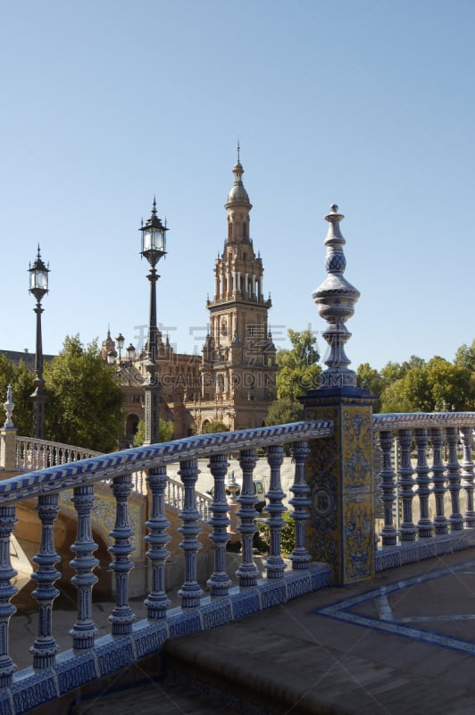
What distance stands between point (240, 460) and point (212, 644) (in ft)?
4.01

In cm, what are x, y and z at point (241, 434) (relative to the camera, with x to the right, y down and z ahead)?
(3, 52, 439)

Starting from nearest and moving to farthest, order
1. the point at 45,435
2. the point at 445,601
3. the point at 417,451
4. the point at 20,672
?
the point at 20,672 → the point at 445,601 → the point at 417,451 → the point at 45,435

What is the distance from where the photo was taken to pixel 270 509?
4.60m

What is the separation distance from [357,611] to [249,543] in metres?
0.84

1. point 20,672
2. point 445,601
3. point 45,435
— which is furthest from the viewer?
point 45,435

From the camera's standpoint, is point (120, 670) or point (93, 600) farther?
point (93, 600)

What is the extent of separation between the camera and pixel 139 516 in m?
16.3

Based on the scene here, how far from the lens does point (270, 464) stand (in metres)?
4.70

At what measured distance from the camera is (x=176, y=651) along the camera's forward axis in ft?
12.0

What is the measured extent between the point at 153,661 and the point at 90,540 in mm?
849

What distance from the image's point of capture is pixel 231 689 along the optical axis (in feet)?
11.0

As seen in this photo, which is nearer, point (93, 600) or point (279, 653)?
point (279, 653)

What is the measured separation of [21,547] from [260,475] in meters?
18.3

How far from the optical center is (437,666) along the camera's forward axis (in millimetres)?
3330

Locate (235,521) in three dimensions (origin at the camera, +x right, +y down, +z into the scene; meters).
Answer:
(-0.06, 4.53, 18.03)

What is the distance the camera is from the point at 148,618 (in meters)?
3.86

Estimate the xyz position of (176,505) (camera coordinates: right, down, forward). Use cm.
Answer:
(-151, 364, 1606)

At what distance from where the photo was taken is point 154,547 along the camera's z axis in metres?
3.83

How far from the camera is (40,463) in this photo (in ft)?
55.7

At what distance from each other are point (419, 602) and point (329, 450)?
4.15 ft

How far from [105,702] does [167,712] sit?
341 mm

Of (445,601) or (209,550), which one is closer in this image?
(445,601)
